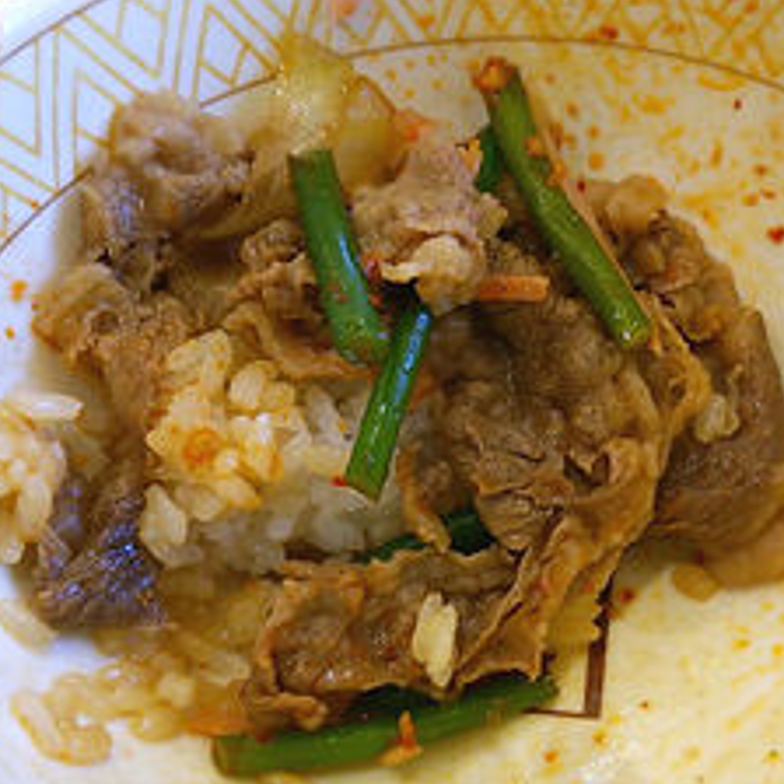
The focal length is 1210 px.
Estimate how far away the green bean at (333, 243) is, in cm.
16.1
